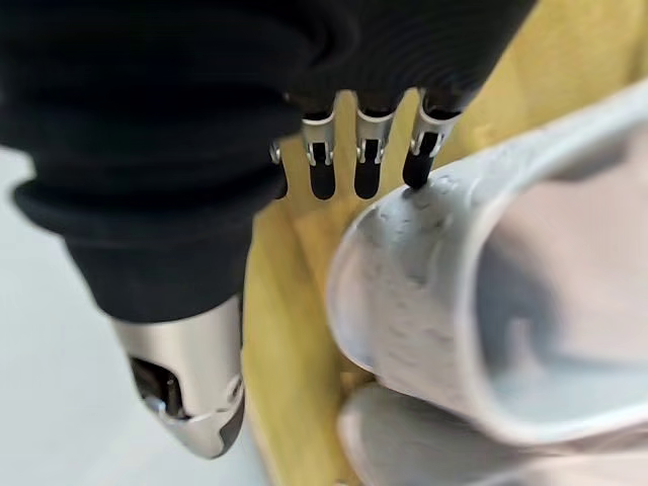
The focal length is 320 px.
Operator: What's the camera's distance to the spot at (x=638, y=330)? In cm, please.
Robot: Roughly 12.4 centimeters.
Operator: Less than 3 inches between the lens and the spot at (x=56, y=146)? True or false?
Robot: true
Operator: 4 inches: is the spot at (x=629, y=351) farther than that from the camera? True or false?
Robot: true
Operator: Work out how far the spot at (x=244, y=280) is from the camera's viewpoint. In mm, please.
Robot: 72 millimeters.
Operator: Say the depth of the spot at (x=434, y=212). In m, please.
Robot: 0.118 meters from the camera.
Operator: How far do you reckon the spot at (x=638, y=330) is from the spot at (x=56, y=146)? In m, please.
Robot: I get 0.189 meters.
